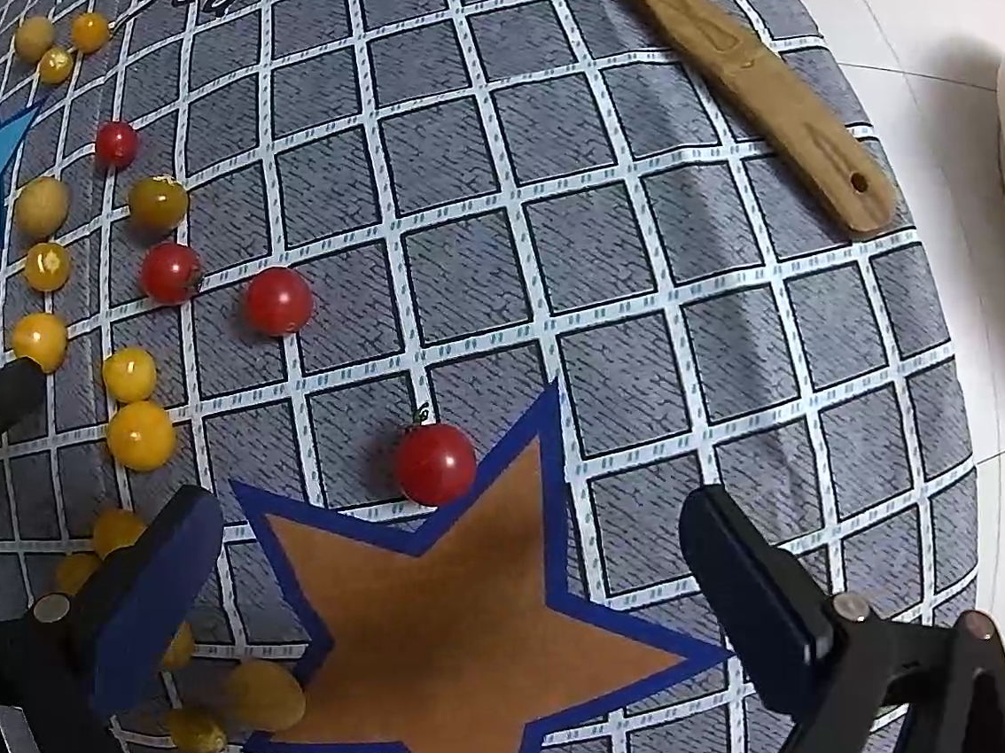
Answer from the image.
A scanner reads this picture one horizontal line at a time, beginning with the top line. Which of the long wooden strip or the red cherry tomato seen at <434, 460> does it reach first?
Answer:
the long wooden strip
If a zoomed-in crop is centered on the long wooden strip and I want it on the red cherry tomato seen at <434, 460> instead, which way do I slide the crop, right or left?
Answer:
left
If a level laser beam moves upward across the image from its bottom, which of the long wooden strip or the blue star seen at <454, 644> does it cross first?
Answer:
the blue star
Would the claim 'the long wooden strip sits to the left of the blue star from the camera's view' be accurate?
Answer:
no
